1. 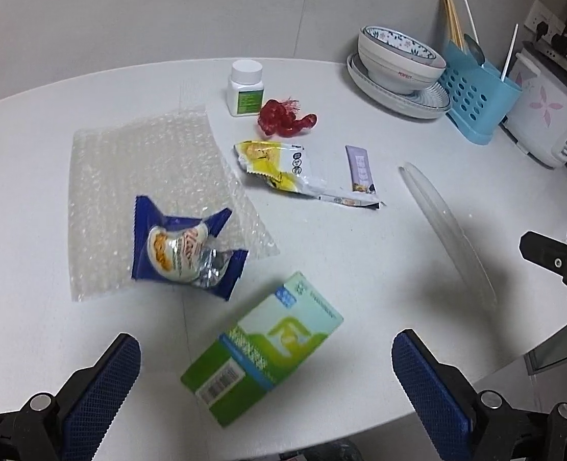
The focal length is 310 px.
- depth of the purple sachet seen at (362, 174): 35 cm
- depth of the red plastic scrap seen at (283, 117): 36 cm
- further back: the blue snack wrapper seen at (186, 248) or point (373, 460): Point (373, 460)
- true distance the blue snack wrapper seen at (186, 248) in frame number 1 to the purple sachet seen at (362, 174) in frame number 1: 22 cm
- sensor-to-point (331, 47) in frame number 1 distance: 49 cm
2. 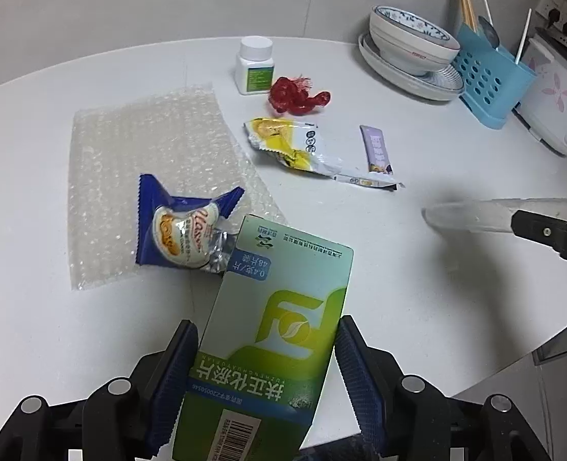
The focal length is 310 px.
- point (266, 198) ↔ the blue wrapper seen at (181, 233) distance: 10 cm
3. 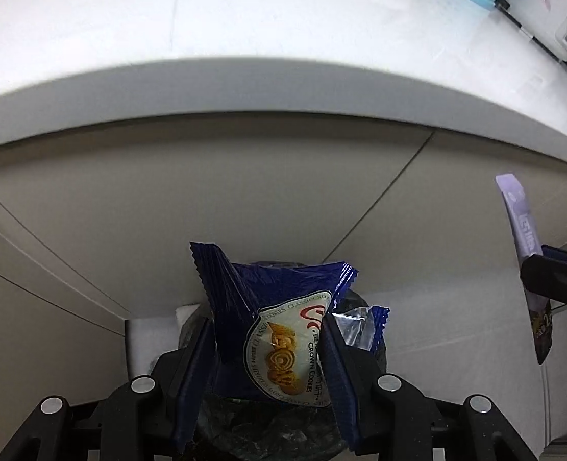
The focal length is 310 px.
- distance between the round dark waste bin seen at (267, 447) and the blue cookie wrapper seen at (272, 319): 32 cm
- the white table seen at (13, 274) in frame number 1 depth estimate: 22 cm
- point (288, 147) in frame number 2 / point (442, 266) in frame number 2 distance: 18 cm
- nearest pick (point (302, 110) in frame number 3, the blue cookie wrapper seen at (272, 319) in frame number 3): The blue cookie wrapper seen at (272, 319) in frame number 3
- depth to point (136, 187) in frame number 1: 29 cm
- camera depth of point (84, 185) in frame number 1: 28 cm
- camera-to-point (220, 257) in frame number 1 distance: 24 cm
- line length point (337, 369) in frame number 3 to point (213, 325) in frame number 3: 5 cm
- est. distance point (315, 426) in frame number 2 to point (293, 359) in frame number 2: 12 cm
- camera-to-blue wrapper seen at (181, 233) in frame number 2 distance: 20 cm
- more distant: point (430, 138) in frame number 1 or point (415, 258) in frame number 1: Point (430, 138) in frame number 1
